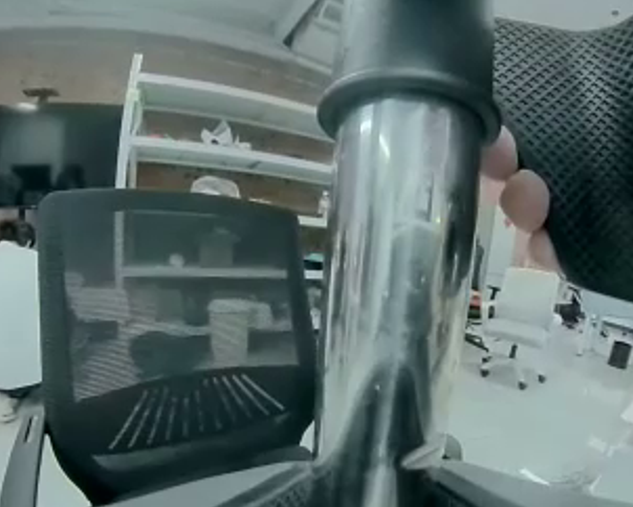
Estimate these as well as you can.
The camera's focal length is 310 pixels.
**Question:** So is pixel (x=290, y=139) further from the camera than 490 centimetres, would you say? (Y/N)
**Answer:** N

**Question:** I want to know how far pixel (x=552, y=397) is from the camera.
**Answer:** 181 centimetres

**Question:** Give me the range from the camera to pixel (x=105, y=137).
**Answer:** 212 centimetres

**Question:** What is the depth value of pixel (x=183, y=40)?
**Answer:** 265 centimetres

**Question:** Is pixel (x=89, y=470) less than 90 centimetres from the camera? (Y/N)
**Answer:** Y

